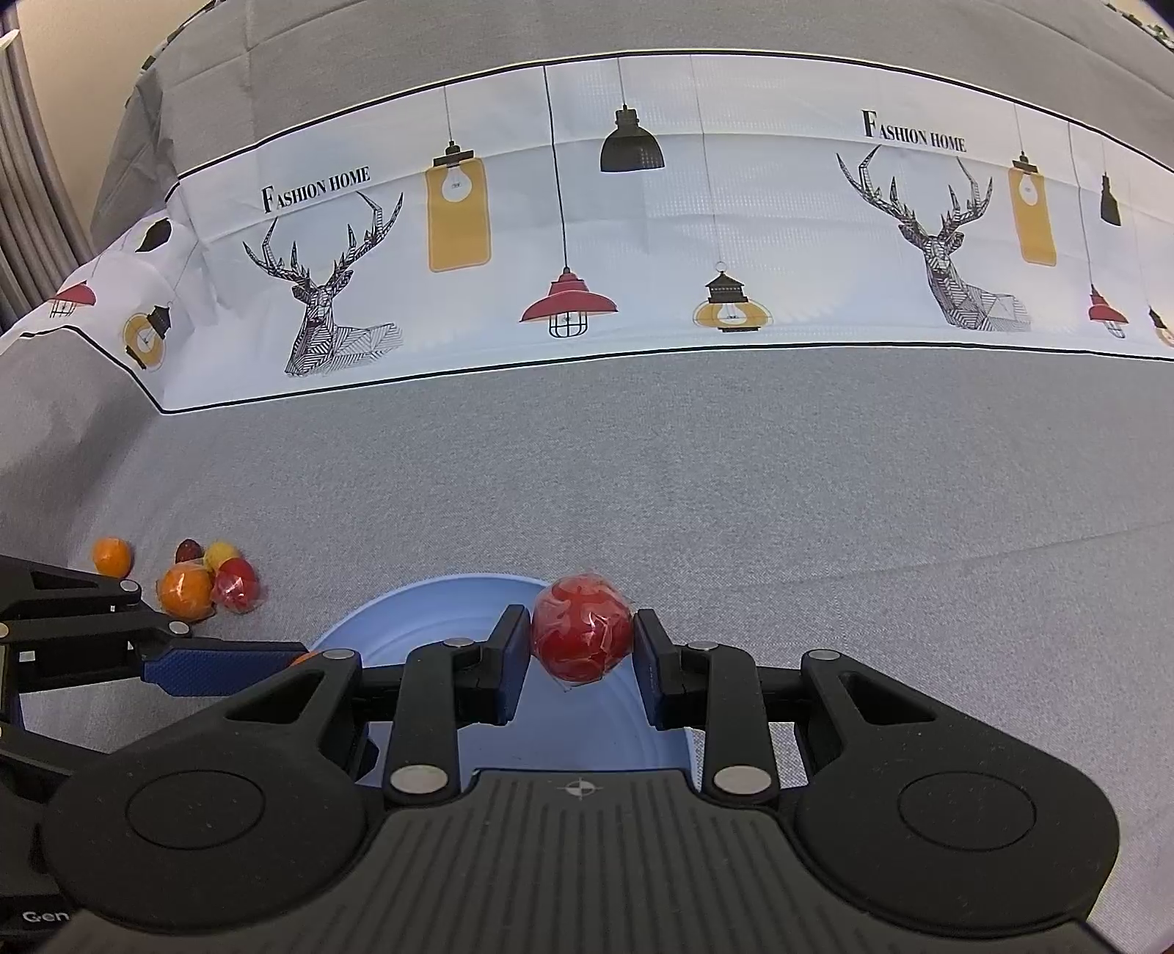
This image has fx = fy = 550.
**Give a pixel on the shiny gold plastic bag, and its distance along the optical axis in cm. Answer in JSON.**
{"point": null, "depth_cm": null}

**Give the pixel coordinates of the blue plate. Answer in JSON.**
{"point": [412, 617]}

